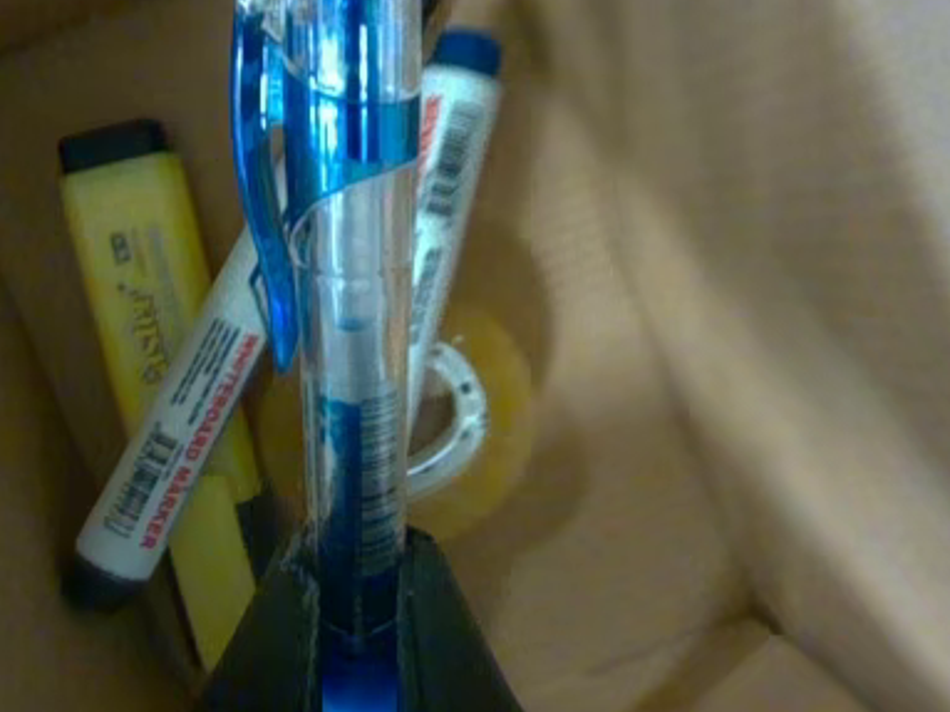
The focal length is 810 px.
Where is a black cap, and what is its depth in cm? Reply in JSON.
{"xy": [127, 140], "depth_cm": 17.3}
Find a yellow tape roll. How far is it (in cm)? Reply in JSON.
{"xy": [475, 477], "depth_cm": 18.1}
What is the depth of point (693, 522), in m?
0.19
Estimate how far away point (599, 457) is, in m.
0.19
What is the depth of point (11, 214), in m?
0.18
